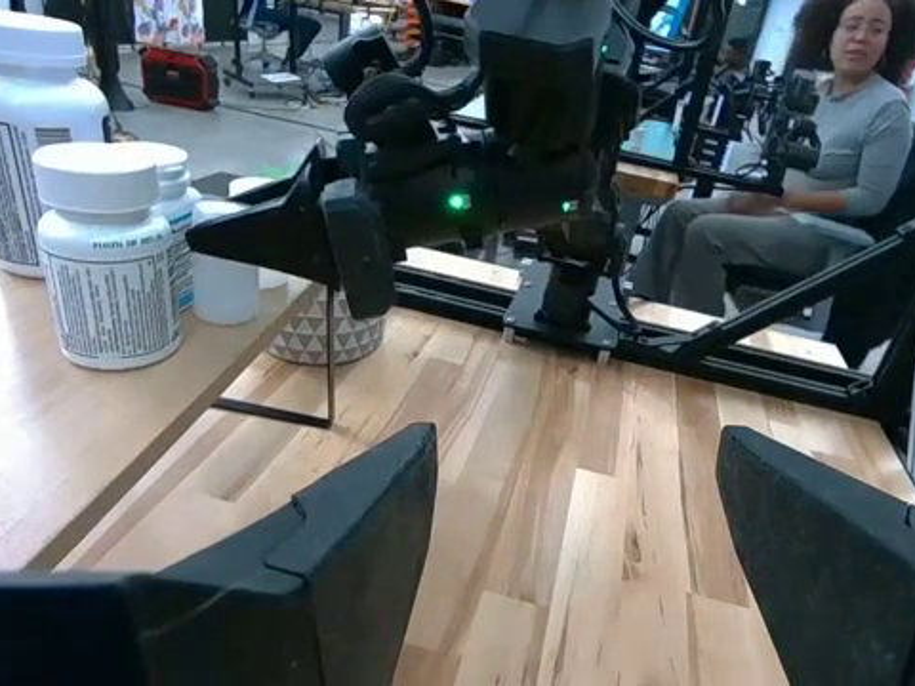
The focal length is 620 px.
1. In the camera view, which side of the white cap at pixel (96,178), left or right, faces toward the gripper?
Right
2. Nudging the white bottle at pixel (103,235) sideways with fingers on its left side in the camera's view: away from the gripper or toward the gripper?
Toward the gripper
